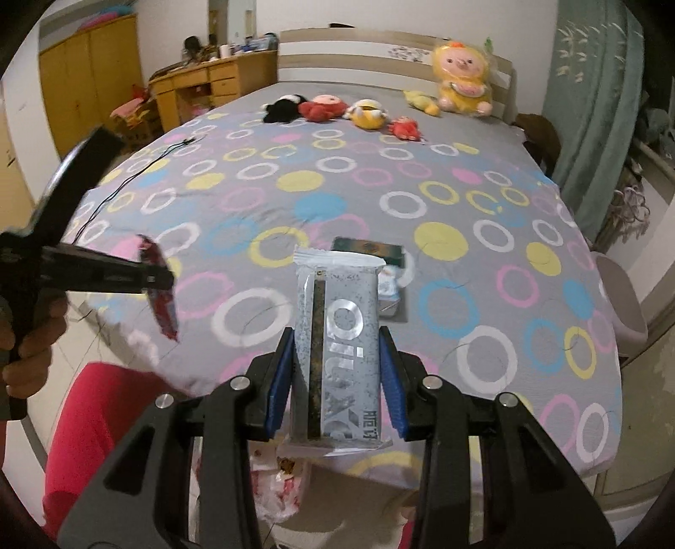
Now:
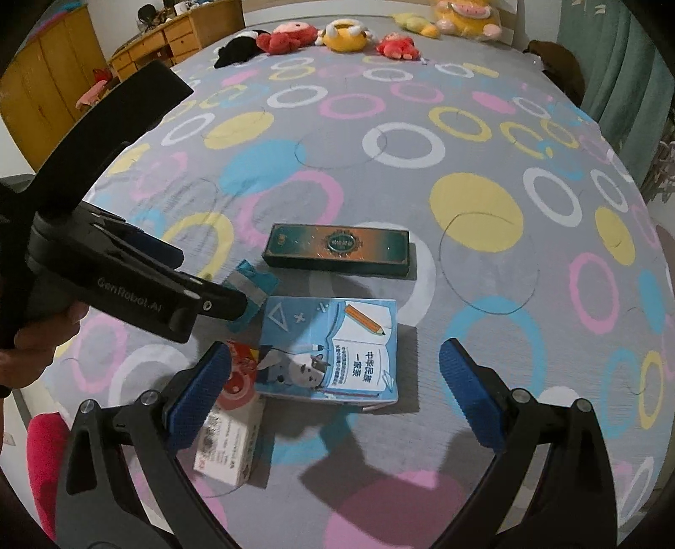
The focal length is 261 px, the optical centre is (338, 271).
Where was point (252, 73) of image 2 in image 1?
[298, 136]
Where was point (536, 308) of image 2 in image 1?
[471, 288]
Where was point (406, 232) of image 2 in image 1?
[401, 246]
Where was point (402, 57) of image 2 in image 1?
[407, 138]
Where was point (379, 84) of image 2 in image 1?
[390, 161]
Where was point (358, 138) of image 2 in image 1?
[376, 199]
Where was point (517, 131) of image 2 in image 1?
[478, 196]
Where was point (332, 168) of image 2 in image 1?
[362, 214]
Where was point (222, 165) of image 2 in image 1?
[294, 202]
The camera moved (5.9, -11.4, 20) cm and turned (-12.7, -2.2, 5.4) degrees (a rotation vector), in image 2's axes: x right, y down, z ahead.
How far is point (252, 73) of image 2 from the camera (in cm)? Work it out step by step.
Same point in image 1: (298, 136)
Lens distortion: too large to triangulate
Depth by eye: about 49.9 cm
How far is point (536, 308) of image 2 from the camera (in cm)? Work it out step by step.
Same point in image 1: (471, 288)
Lens distortion: too large to triangulate
Depth by eye: about 18.4 cm
